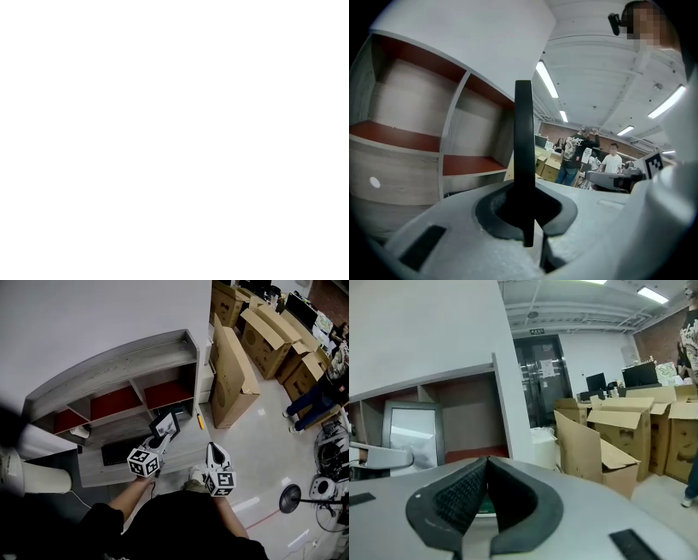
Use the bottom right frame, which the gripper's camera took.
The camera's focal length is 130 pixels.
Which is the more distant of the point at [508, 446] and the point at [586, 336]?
point at [586, 336]
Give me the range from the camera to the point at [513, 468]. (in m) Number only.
0.10
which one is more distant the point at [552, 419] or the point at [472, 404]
point at [552, 419]
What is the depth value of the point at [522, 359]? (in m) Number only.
3.03
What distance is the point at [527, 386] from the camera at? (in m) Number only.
3.17
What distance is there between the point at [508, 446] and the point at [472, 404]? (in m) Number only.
0.22
